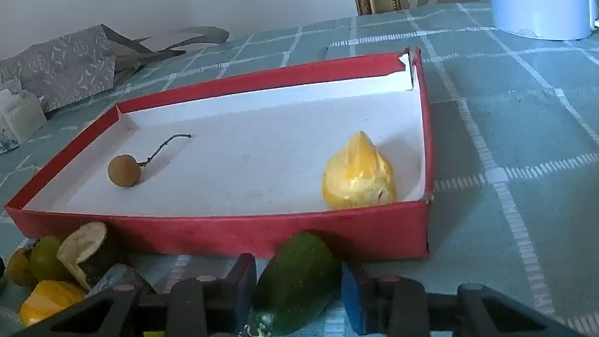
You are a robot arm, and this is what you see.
I need the width of the green fruit near (301, 279). Tell me briefly. Answer: The width of the green fruit near (301, 279) is 0.027 meters.
Tell me: the red box near (385, 231) or the green fruit near (301, 279), which is nearer the camera? Use a full sentence. Answer: Comparing the red box near (385, 231) and the green fruit near (301, 279), the smaller distance from the camera belongs to the green fruit.
